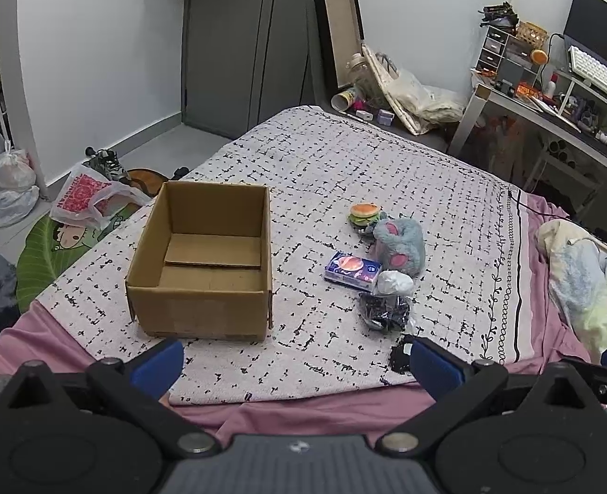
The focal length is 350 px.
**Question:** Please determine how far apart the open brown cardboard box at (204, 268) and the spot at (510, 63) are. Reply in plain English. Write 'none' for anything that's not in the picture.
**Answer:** Best guess: 89.4 centimetres.

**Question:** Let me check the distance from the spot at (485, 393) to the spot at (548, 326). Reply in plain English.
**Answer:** roughly 52.0 centimetres

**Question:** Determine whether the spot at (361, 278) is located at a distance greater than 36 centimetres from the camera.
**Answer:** yes

